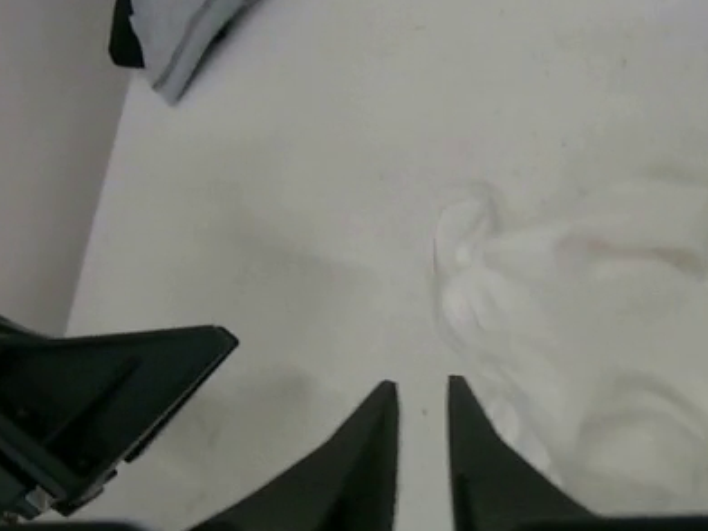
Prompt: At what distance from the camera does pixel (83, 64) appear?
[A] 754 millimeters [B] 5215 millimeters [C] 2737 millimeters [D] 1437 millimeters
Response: A

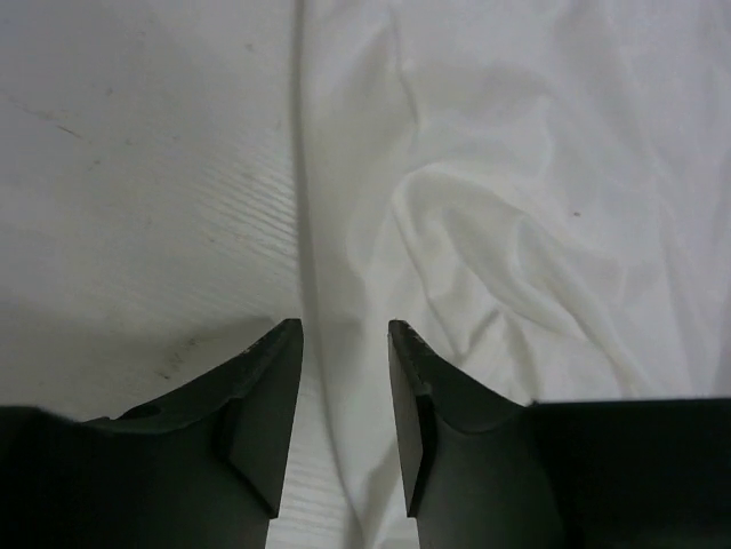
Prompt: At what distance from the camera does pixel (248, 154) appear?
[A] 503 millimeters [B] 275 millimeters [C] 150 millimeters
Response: C

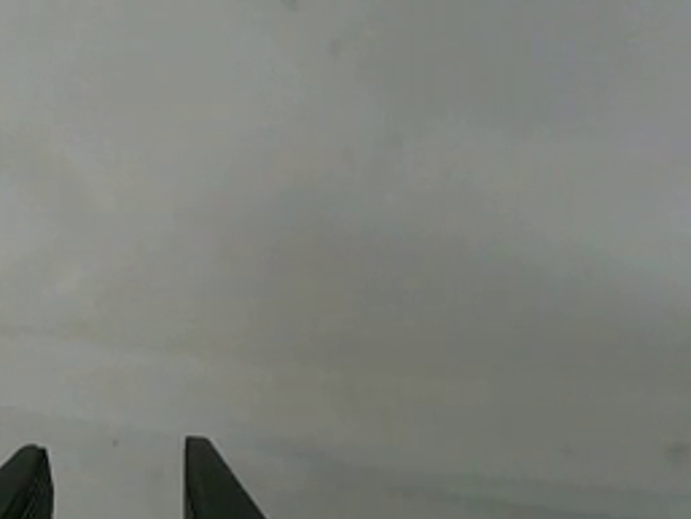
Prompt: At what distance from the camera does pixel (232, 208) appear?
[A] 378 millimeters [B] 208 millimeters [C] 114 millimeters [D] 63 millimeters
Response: B

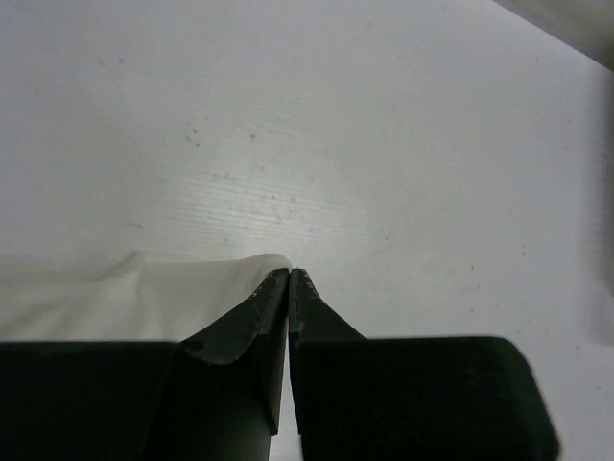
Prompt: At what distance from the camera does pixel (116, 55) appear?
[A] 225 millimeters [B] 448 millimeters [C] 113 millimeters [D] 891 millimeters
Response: A

